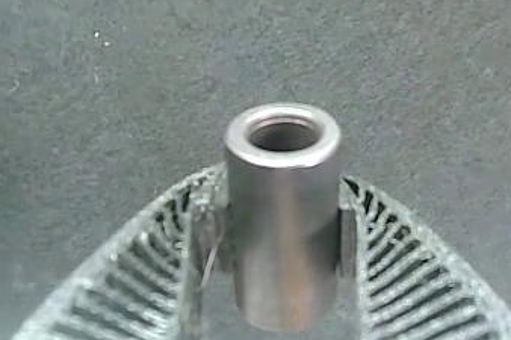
Estimate the sleeve at (283, 173)'s real width, not how big it looks in the image.
about 2.0 cm
What does the sleeve at (283, 173) measure lengthwise?
about 4.1 cm
Range to the sleeve at (283, 173)?
about 10.9 cm
